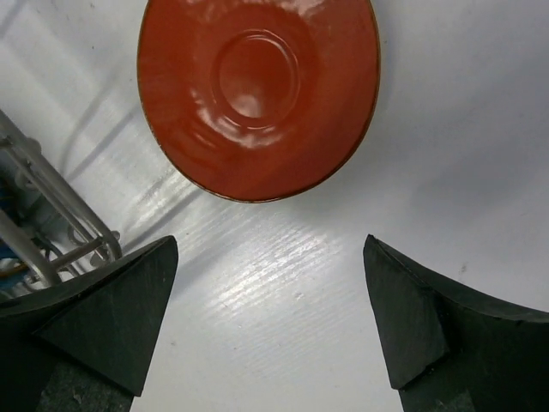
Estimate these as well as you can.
the orange-red plate at pixel column 257, row 94 ahead of fingertips along the tool axis: 6.6 centimetres.
the orange-red plate at pixel column 257, row 94 lateral position vs fingertips: Left: 0.7 centimetres.
